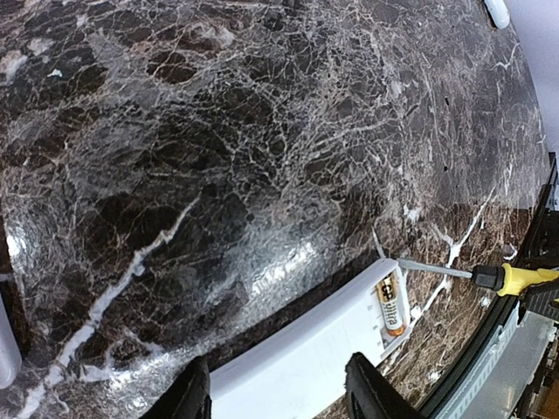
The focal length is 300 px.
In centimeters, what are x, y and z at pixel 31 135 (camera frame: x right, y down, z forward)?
(-9.0, -2.8, 8.4)

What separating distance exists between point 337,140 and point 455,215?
0.127 metres

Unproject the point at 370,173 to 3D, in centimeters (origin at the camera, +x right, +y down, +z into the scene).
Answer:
(5.4, -2.0, 15.6)

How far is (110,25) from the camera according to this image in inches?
3.70

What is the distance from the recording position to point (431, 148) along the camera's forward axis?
183 mm

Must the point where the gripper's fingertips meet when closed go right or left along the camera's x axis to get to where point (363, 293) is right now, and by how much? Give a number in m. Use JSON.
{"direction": "right", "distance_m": 0.043}

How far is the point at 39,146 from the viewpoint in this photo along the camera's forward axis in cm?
8.6

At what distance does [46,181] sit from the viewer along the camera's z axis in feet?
0.291

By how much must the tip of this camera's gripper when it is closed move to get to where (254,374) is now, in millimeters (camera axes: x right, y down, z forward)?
(-9, 12, 17)

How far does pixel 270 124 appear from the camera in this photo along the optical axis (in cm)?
12.8

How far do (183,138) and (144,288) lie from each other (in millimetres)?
61

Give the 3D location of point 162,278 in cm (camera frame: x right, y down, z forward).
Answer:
(-4.3, 2.6, 11.1)

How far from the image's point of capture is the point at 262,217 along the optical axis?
0.423 feet

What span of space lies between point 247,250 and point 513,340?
0.446 m

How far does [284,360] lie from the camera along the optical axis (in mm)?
116

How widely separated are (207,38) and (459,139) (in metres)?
0.200

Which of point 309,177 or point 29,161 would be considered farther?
point 309,177

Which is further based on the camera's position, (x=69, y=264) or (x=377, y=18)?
(x=377, y=18)

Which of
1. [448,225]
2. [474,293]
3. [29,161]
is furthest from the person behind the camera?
[474,293]

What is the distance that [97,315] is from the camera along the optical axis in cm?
9.9

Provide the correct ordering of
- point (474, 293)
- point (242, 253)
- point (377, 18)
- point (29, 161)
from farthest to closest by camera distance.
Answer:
point (474, 293)
point (377, 18)
point (242, 253)
point (29, 161)

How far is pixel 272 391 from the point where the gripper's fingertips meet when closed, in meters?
0.034

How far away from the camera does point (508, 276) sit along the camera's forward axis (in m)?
0.128

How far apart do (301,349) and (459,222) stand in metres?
0.168

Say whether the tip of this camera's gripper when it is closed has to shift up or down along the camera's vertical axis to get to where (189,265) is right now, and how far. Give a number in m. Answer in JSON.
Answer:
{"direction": "up", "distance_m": 0.032}

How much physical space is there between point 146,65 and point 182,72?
16 millimetres

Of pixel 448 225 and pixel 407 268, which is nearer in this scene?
pixel 407 268
